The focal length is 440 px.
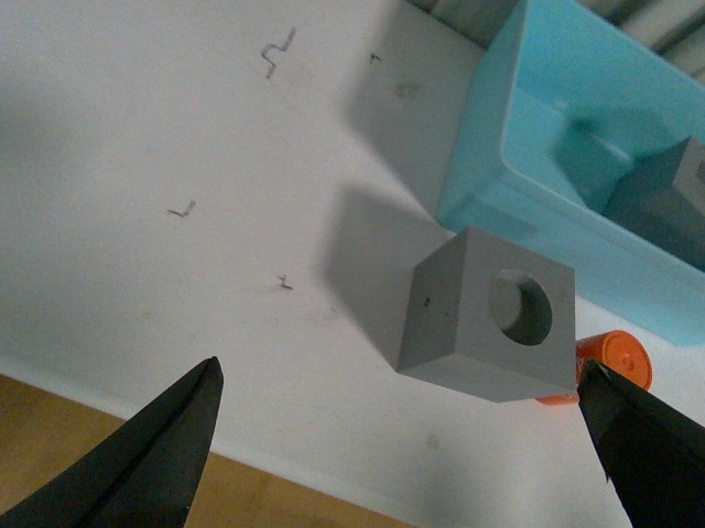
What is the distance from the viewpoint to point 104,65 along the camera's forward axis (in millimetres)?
335

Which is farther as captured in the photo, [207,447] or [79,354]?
[79,354]

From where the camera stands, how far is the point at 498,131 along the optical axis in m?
0.31

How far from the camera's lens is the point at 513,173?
0.962 ft

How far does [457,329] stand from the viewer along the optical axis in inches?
10.10

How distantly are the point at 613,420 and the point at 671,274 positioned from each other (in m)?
0.31

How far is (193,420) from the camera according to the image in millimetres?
85

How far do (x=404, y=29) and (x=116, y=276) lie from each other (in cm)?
38.3

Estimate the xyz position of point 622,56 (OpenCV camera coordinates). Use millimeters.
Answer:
(266, -211, 428)

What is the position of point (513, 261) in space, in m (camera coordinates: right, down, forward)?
(0.107, -0.006, 0.291)

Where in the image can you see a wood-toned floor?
(43, 424)

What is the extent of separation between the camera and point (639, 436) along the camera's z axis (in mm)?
81

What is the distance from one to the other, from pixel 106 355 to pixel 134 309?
32 millimetres

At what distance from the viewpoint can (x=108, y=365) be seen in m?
0.26

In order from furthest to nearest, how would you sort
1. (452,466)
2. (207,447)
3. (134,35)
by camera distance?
1. (134,35)
2. (452,466)
3. (207,447)

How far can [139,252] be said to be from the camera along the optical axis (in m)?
0.29

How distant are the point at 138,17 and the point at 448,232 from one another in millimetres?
318

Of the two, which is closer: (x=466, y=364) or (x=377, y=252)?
(x=466, y=364)
